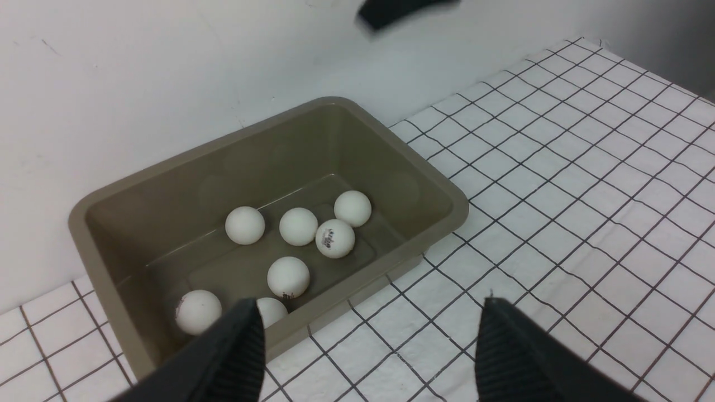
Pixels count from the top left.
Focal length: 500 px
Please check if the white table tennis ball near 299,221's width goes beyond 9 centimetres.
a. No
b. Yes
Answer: a
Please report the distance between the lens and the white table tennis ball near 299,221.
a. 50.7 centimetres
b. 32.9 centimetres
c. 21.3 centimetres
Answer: a
